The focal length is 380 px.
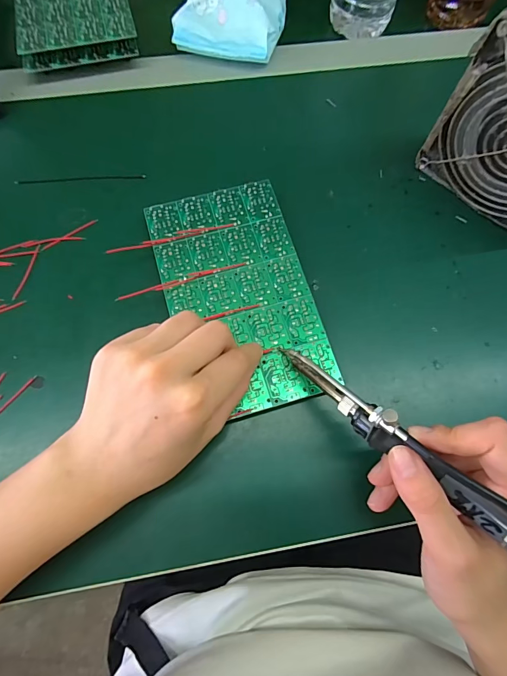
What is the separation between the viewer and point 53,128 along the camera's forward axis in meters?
0.335

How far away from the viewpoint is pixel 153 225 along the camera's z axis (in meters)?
0.290

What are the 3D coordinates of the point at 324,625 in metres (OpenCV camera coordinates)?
(0.059, 0.238, 0.313)

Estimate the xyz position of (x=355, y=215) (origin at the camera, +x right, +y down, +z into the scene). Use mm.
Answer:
(86, -102, 316)

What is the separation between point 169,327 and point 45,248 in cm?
15.8

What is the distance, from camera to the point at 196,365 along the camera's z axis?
0.194 metres

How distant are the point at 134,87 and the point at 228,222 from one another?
18.1cm

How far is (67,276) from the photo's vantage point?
0.952ft

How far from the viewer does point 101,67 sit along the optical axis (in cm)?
35.3

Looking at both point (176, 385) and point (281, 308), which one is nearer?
point (176, 385)

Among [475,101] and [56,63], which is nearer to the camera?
[475,101]

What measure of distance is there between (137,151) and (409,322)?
10.56 inches

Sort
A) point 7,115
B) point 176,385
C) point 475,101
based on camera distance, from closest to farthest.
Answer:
1. point 176,385
2. point 475,101
3. point 7,115

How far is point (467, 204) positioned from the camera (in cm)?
32.2

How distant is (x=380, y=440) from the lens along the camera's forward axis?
0.679 feet

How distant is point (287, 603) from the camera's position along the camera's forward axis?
13.02 inches

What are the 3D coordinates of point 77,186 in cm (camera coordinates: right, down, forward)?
(-14.7, -12.6, 31.6)

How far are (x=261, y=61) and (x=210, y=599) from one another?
491 millimetres

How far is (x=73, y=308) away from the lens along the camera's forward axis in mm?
280

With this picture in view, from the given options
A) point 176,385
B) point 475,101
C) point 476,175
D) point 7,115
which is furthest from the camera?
point 7,115

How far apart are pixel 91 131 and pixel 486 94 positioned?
311mm

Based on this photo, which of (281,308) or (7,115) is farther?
(7,115)

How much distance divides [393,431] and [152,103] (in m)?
0.347
